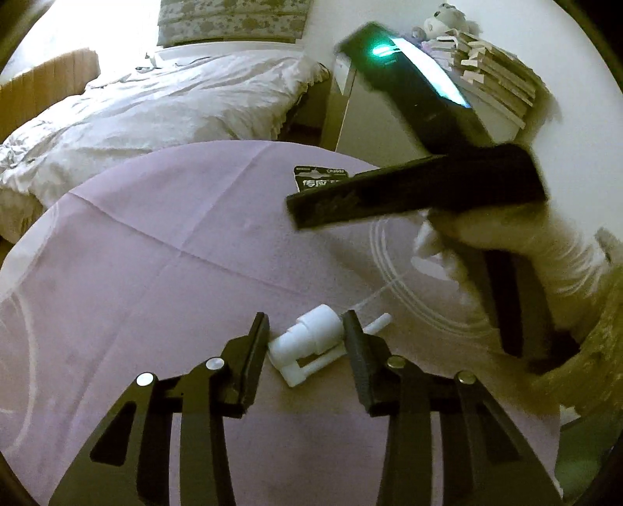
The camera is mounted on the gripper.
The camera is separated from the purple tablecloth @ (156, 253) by 0.15 metres.
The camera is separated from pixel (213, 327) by 0.13 metres.
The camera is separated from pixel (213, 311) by 0.13 metres.
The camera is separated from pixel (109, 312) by 0.11 metres.
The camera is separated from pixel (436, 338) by 0.15 metres.
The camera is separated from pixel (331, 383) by 0.12 metres.
